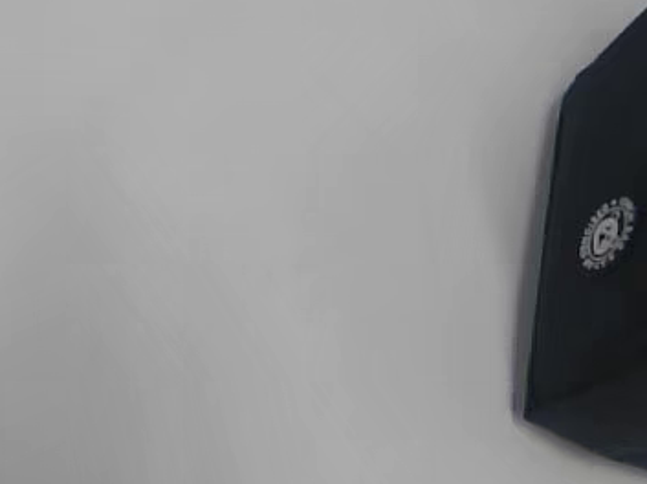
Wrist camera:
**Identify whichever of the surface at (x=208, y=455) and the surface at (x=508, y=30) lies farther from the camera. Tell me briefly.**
the surface at (x=508, y=30)

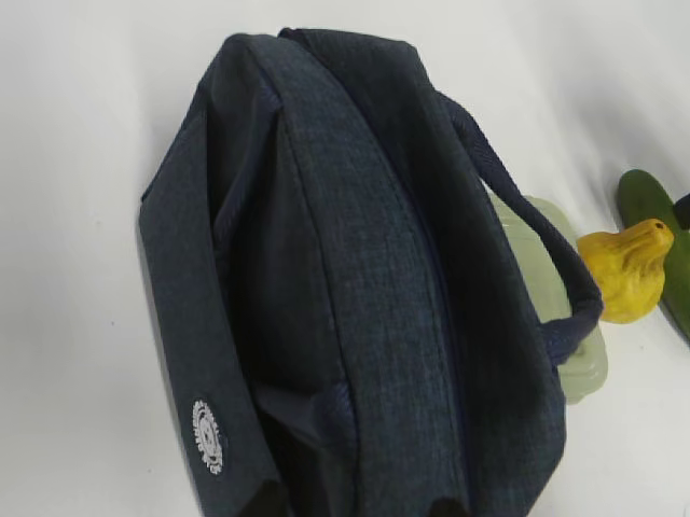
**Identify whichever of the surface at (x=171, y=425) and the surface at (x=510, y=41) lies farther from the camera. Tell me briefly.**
the surface at (x=510, y=41)

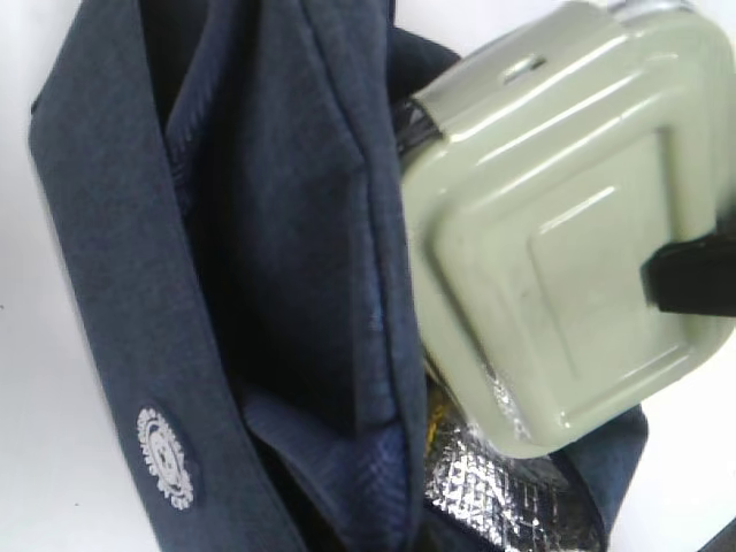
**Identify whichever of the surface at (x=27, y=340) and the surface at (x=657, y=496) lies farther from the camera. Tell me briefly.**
the surface at (x=657, y=496)

